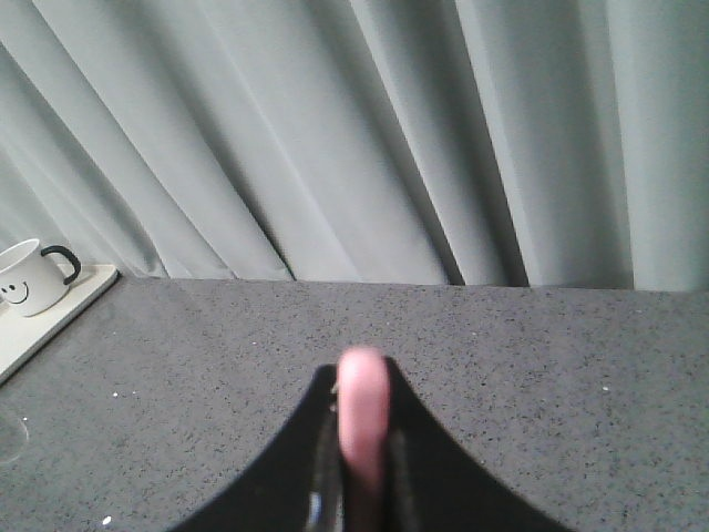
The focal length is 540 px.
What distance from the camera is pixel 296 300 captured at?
60.9cm

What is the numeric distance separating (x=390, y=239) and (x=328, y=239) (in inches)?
3.07

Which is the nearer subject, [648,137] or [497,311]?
[648,137]

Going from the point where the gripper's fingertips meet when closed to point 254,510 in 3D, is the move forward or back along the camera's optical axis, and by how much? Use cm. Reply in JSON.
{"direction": "back", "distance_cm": 5.2}

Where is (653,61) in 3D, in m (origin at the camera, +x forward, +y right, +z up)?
(0.329, 0.180, 0.114)

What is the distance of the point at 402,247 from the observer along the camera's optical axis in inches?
20.72

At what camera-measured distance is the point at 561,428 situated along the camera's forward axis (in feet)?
1.190

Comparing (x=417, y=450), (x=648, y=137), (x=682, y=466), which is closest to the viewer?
(x=417, y=450)

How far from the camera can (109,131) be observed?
1.972 ft

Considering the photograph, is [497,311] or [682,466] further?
[497,311]

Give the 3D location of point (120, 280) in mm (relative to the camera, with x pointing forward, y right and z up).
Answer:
(836, -352, -42)

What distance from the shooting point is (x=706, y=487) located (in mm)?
301

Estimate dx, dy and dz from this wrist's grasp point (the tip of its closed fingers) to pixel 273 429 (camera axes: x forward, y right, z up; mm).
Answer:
(345, -69, -117)

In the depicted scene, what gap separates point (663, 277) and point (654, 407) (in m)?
0.118

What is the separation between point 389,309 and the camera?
1.747 ft

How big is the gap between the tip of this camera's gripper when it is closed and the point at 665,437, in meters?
0.296

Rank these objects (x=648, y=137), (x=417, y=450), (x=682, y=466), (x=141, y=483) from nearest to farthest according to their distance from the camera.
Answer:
1. (x=417, y=450)
2. (x=682, y=466)
3. (x=648, y=137)
4. (x=141, y=483)

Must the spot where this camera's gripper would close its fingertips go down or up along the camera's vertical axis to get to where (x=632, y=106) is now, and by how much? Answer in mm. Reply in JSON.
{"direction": "up", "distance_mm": 125}

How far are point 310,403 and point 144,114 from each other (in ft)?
1.716

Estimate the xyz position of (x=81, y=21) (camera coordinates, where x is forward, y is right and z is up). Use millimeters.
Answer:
(503, -246, 211)

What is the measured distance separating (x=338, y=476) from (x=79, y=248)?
880 millimetres

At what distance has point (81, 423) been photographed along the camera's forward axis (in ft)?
1.875

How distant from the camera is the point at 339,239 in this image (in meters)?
0.558

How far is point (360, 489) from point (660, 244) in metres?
0.394

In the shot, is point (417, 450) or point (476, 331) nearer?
point (417, 450)

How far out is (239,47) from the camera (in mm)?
455

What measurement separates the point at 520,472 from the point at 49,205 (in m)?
0.726
